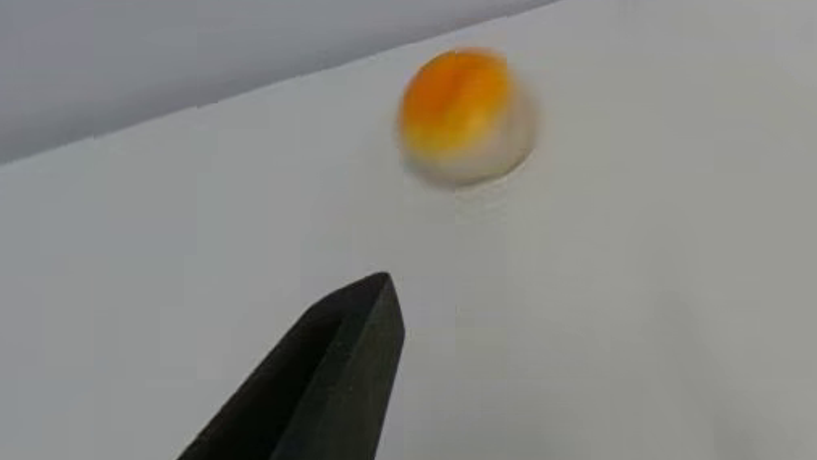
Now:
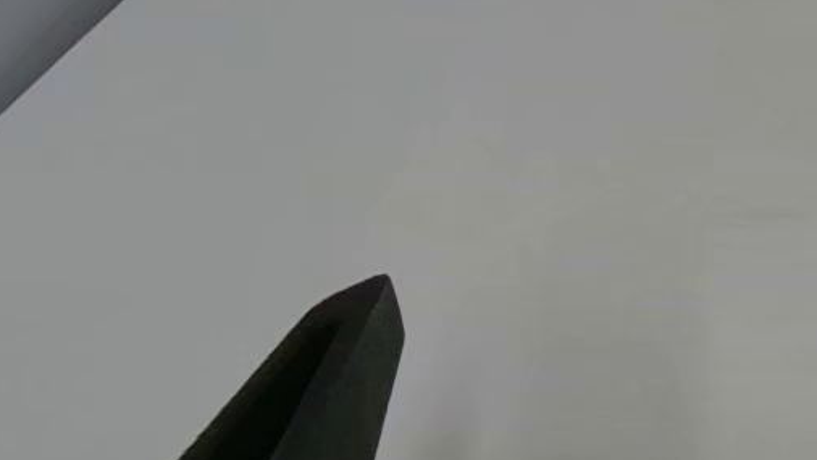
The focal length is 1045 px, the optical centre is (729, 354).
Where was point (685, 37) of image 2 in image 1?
[442, 321]
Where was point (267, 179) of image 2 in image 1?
out of view
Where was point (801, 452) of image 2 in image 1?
out of view
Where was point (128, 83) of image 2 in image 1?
out of view
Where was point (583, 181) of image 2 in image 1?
out of view
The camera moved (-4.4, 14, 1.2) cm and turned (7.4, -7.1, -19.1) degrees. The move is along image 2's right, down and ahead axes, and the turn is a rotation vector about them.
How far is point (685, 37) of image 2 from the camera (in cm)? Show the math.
In image 1: (442, 321)
Lens distortion: small
With the camera's turn undone = (442, 321) rotated by (-7.4, 7.1, 19.1) degrees = (579, 384)
Disparity in y = 384 - 37 = 347 px
Pixels from centre = 384 - 354 = 30 px
Depth = (focal length · move down - pixels from centre · move ahead) / disparity = (1045 · 14 - 30 · 1.2) / 347 = (14630 - 36) / 347 = 14594 / 347 = 42.1 cm
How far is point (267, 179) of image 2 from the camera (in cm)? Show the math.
In image 1: out of view, so can't triangulate
Depth by eye ≈ 33.5 cm
